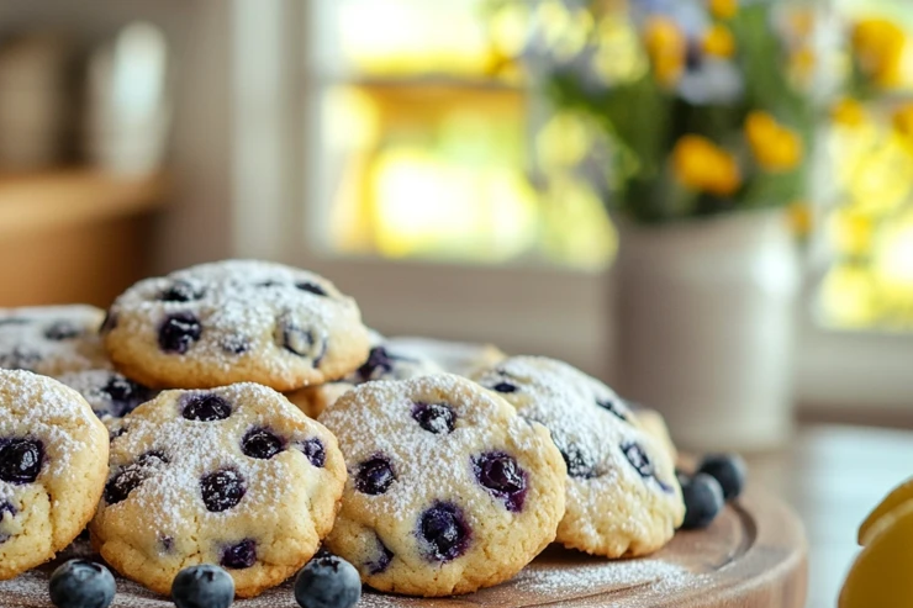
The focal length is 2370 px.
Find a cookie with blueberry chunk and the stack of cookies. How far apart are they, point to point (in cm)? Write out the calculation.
Cookie with blueberry chunk: pixel (235, 328), depth: about 72.4 cm
Stack of cookies: pixel (220, 443), depth: about 66.9 cm
Offset across the image: about 3.4 cm
Depth offset = 72.4 - 66.9 = 5.5 cm
Total distance = sqrt(offset across the image^2 + depth offset^2) = sqrt(3.4^2 + 5.5^2) = 6.5 cm
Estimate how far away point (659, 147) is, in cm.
105.9
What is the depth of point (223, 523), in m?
0.65
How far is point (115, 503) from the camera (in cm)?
66.7
